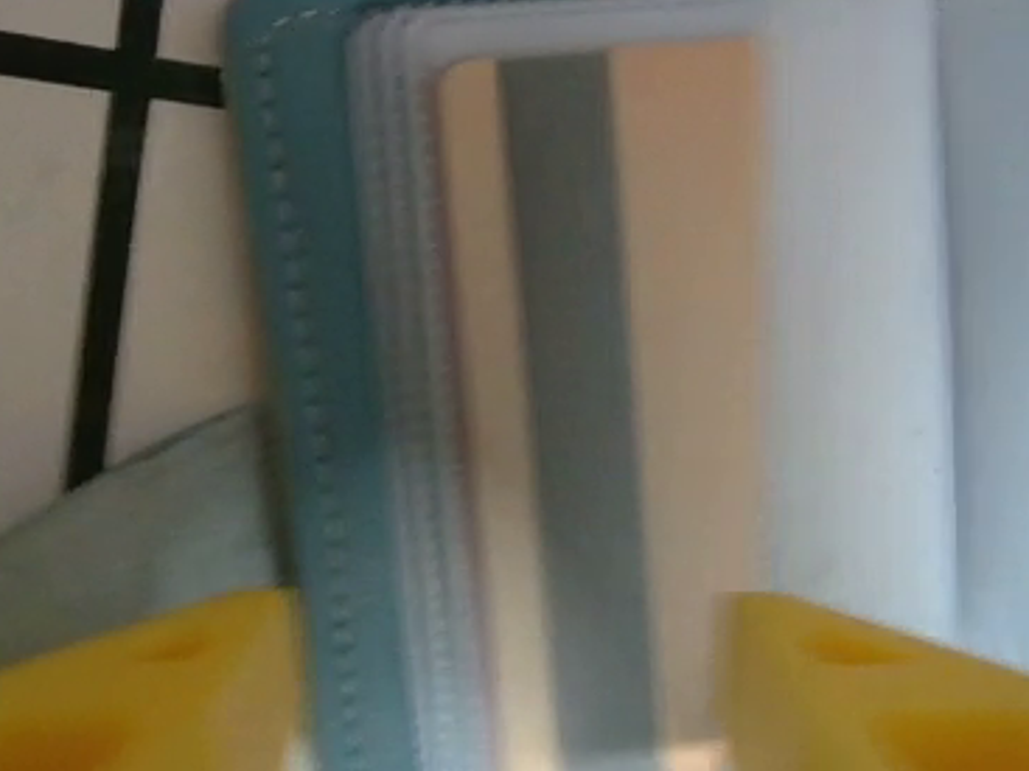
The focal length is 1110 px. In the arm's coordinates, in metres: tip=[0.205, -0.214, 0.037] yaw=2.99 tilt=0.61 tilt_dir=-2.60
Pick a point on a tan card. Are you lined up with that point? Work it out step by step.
Tan card: pixel (595, 430)
Going straight down, the gripper lands at: (414, 566)
Offset right in the picture ≈ 0.021 m
Offset up in the picture ≈ 0.012 m
Picture right, in the arm's axes = (cos(yaw), sin(yaw)) = (cos(2.99), sin(2.99)) = (-0.989, 0.151)
Picture up, in the arm's axes = (-sin(yaw), cos(yaw)) = (-0.151, -0.989)
Move = offset right × picture right + offset up × picture up = 0.021 × (-0.989, 0.151) + 0.012 × (-0.151, -0.989) = (-0.023, -0.009) m
Goal = tip + move = (0.205, -0.214) + (-0.023, -0.009) = (0.182, -0.223) m
Length of the move = √((-0.023)² + (-0.009)²) = 0.025 m
Lined up (within 0.02 m)? 0.025 ≥ 0.02, so no
